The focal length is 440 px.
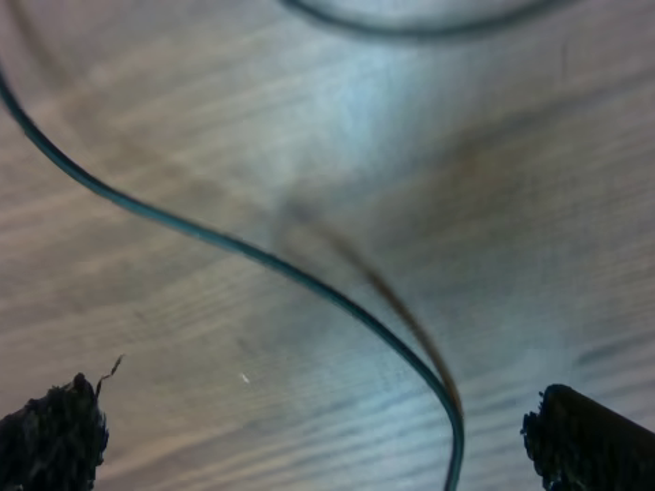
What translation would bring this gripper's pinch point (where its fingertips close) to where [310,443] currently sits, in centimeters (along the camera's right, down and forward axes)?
(-0.8, 5.8, 11.2)

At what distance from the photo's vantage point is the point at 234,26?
156 mm

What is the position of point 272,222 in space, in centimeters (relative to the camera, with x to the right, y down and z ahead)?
(-2.2, -0.9, 17.6)

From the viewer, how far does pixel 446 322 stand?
0.17m

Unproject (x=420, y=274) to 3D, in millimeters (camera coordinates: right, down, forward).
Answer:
(36, 11, 171)

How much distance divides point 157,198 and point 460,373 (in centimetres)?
14.4

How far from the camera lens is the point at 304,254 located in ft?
0.58

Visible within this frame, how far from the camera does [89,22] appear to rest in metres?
0.16

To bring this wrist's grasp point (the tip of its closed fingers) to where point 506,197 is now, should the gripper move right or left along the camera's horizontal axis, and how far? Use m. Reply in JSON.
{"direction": "right", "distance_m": 0.064}

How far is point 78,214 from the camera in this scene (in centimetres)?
19.1

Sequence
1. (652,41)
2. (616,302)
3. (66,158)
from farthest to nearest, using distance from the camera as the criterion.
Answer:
(66,158)
(616,302)
(652,41)

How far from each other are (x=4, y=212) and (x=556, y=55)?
0.757ft

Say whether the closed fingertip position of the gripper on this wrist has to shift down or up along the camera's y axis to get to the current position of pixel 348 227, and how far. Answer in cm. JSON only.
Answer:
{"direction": "up", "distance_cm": 4.2}

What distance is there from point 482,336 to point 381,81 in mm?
104

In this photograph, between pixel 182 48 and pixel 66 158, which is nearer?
pixel 182 48

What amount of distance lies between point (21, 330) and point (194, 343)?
93mm

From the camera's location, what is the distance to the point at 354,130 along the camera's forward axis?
0.16 metres

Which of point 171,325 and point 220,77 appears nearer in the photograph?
point 220,77

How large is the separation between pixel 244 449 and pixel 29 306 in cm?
12.5

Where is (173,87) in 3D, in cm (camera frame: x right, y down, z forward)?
(-5.8, -6.0, 16.6)

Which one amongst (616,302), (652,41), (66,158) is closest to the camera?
(652,41)

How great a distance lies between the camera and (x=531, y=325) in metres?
0.17

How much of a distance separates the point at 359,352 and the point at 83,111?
14.9cm

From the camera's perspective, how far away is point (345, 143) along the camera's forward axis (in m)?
0.16

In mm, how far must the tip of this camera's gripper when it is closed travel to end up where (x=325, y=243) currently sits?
87

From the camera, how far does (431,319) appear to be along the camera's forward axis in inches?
6.94
